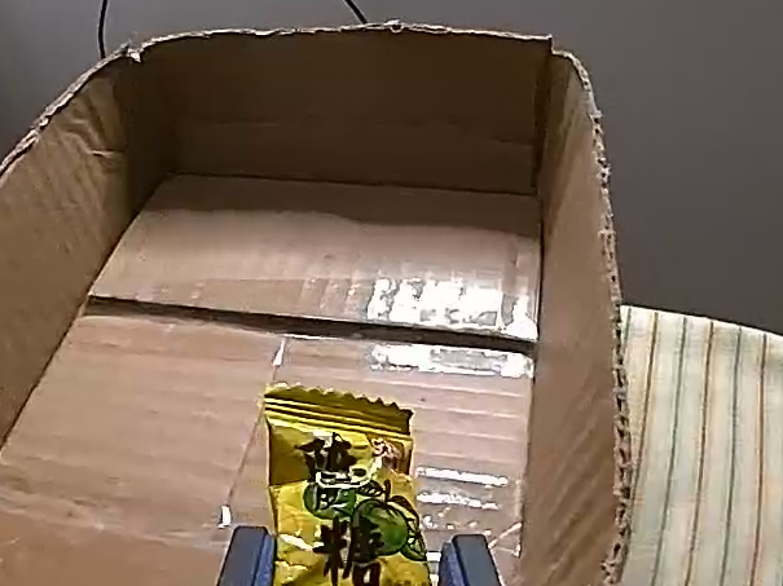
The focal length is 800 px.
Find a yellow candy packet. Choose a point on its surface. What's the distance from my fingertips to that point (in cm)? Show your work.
Where the fingertips would meet: pixel (355, 573), depth ≈ 12.9 cm
Yellow candy packet: pixel (347, 562), depth ≈ 11.8 cm
Forward = object depth - fingertip depth = 11.8 - 12.9 = -1.1 cm
Right of the fingertips ≈ -0.1 cm
Down from the fingertips ≈ -0.5 cm
Total distance = √(forward² + right² + down²) = √((-1.1)² + (-0.1)² + (-0.5)²) = 1.2 cm
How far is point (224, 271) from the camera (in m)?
0.270
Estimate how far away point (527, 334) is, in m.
0.238
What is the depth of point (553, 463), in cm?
17.9
